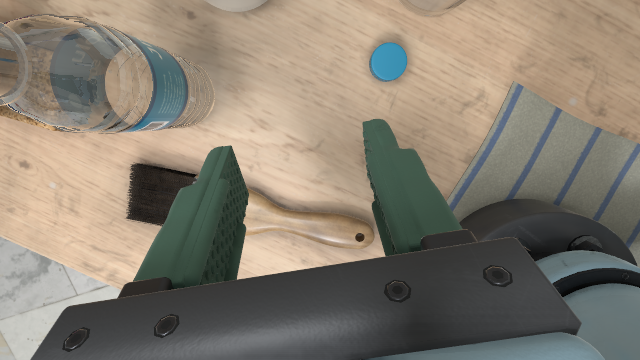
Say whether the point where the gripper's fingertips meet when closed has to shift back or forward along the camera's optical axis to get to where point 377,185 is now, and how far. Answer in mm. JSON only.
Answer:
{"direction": "back", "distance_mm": 47}

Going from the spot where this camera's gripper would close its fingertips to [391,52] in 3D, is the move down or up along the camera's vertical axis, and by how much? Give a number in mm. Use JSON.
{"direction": "up", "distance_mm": 94}

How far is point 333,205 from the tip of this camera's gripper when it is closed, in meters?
0.160

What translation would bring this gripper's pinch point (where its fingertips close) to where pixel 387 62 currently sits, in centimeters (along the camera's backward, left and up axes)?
(-11.9, -6.3, 8.6)

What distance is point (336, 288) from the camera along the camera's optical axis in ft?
0.206

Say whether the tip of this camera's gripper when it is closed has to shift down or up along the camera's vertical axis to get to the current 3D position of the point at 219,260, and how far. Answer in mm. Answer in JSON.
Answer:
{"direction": "down", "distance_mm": 36}

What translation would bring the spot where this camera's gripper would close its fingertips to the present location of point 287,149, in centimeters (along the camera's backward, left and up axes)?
(-14.7, 2.1, 1.8)

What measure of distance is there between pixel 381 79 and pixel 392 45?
0.027m

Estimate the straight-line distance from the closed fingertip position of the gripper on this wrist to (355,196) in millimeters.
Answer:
160

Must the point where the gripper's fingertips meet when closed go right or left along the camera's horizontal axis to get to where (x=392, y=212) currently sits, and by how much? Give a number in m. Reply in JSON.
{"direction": "right", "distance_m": 0.028}

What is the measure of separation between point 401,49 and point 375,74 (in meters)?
0.028

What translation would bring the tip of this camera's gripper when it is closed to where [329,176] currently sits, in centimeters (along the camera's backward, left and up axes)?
(-15.0, -1.7, -0.6)

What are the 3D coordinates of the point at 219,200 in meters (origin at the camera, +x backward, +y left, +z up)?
(-0.114, 0.034, -0.007)

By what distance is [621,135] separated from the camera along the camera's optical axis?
0.954 ft

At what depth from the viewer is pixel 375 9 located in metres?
0.277

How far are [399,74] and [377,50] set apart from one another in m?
0.026

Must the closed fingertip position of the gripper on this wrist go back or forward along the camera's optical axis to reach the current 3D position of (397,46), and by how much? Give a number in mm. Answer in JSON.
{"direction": "forward", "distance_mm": 116}

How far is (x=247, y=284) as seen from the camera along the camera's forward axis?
0.067 m

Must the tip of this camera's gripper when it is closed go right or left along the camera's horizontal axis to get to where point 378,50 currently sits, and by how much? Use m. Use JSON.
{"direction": "right", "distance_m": 0.055}

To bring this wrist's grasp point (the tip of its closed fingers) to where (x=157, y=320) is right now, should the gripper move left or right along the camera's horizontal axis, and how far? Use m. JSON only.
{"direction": "left", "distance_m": 0.023}
